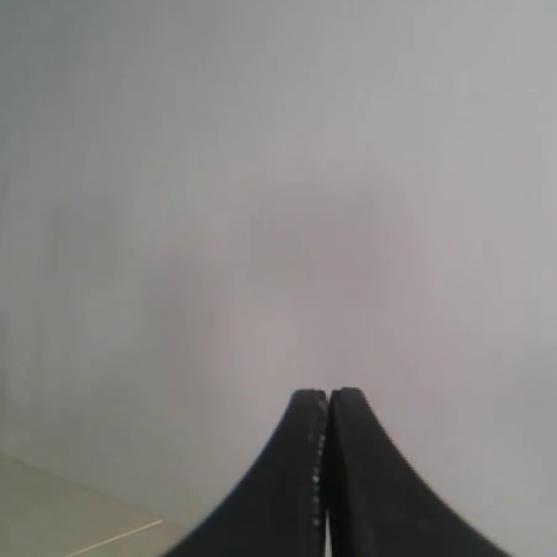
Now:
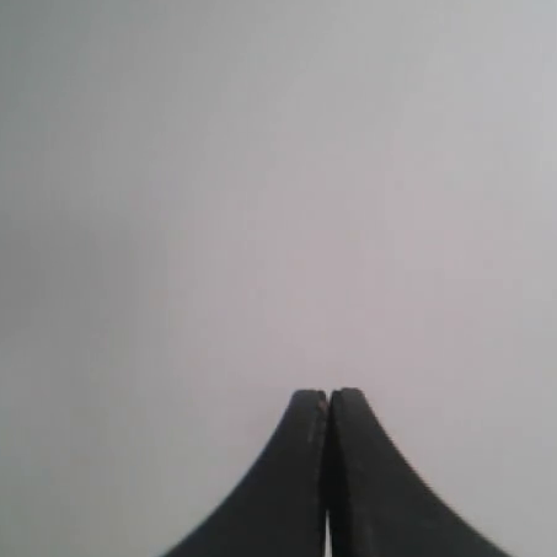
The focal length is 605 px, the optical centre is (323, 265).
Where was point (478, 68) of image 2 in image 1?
out of view
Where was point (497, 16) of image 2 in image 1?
out of view
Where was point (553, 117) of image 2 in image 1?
out of view
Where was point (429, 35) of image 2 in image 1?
out of view
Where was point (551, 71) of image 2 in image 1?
out of view
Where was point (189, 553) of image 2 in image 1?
on the gripper
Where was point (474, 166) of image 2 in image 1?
out of view
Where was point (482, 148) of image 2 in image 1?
out of view
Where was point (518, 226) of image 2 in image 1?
out of view
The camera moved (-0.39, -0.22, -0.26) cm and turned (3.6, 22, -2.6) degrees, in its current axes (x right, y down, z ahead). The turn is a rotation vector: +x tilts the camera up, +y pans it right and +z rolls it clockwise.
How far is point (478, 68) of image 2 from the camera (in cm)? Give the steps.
In image 1: out of view, so can't triangulate
Depth ≈ 39.1 cm
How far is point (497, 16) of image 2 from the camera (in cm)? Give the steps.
In image 1: out of view, so can't triangulate
Depth ≈ 39.0 cm
